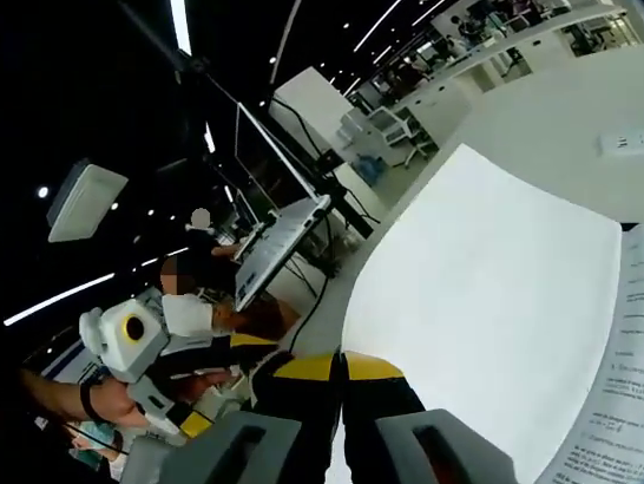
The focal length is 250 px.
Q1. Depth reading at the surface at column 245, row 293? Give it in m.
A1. Approximately 0.44 metres

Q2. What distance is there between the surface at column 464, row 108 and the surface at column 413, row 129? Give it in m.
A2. Approximately 0.95 metres

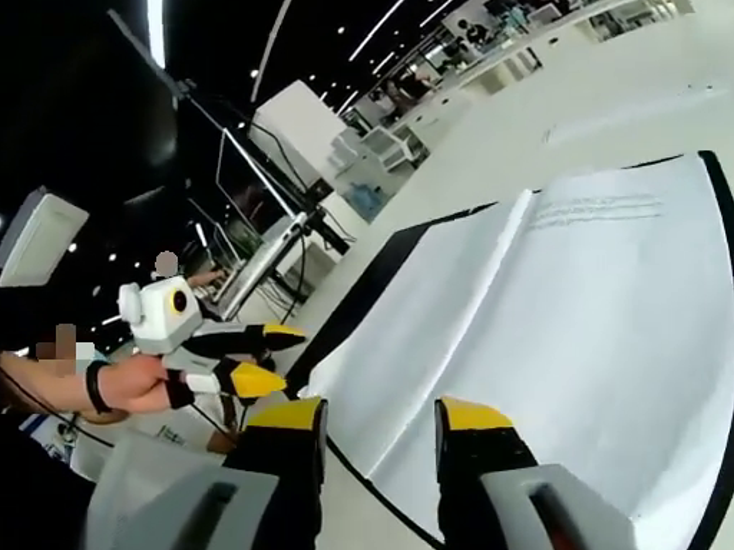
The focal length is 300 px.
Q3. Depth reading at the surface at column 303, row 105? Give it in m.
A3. Approximately 4.26 metres

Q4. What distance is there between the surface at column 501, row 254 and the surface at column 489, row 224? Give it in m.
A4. Approximately 0.07 metres

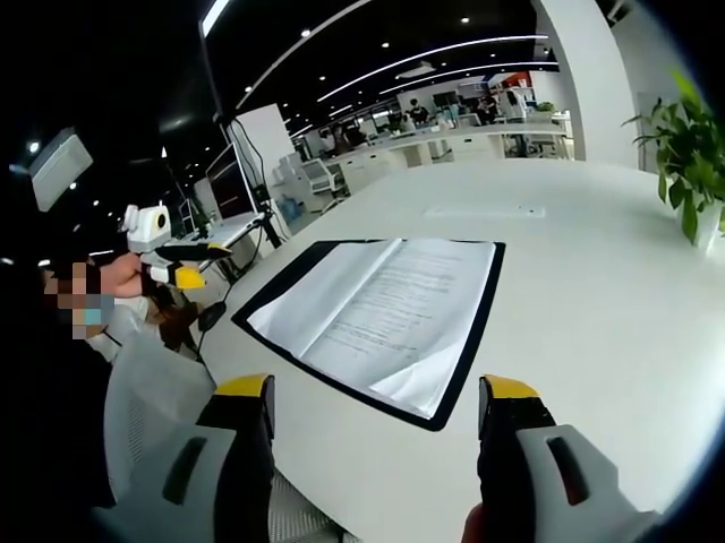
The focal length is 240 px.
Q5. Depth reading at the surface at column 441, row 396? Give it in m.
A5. Approximately 0.20 metres

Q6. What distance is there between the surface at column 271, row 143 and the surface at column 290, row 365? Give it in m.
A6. Approximately 4.85 metres

